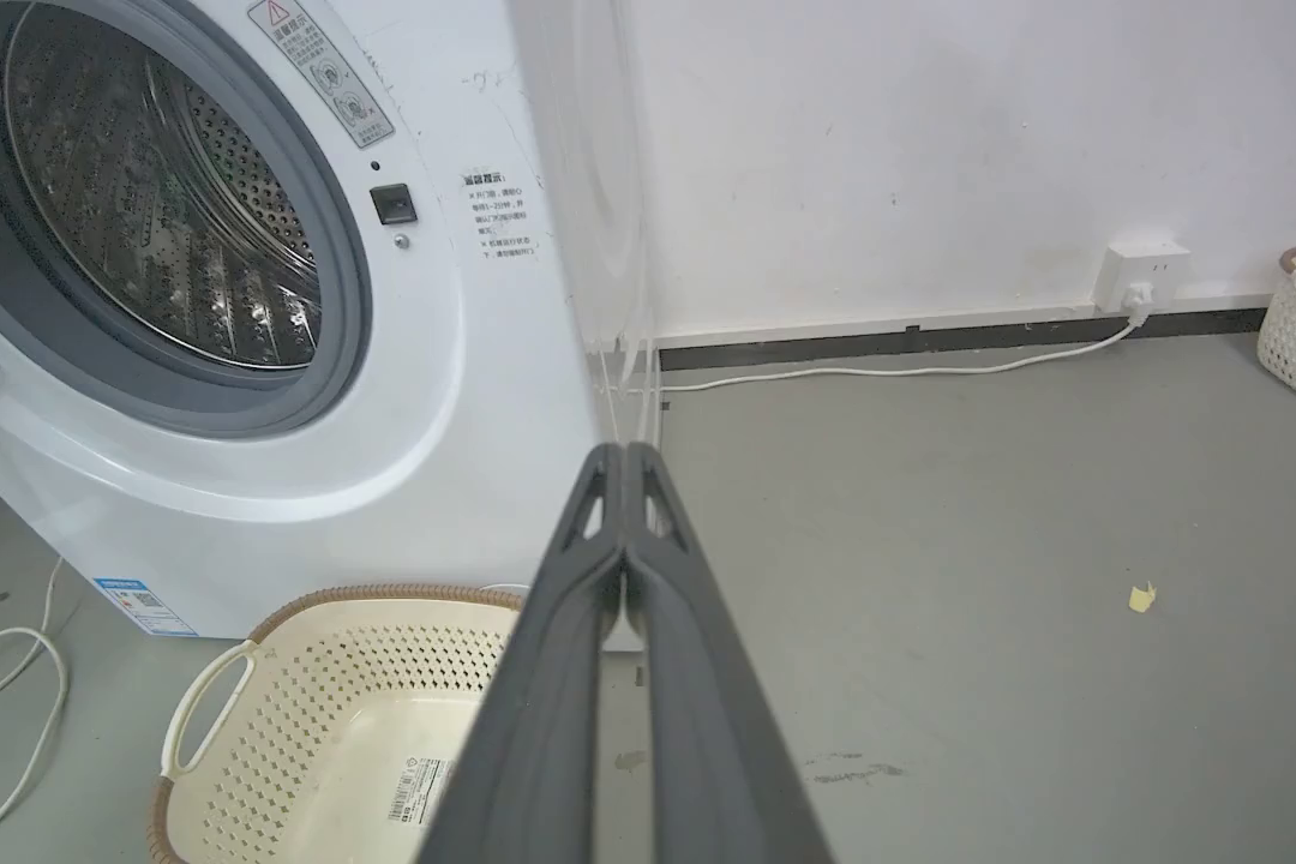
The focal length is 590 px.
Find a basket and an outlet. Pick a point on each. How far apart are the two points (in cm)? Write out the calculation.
Basket: pixel (310, 784), depth: about 54.3 cm
Outlet: pixel (1143, 265), depth: about 77.2 cm
Offset across the image: about 115.2 cm
Depth offset = 77.2 - 54.3 = 22.9 cm
Distance = sqrt(offset across the image^2 + depth offset^2) = sqrt(115.2^2 + 22.9^2) = 117.5 cm
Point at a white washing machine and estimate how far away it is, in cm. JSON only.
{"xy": [246, 226], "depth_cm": 60.0}
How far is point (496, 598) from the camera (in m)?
0.517
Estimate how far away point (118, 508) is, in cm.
53.1
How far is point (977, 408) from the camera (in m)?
0.809
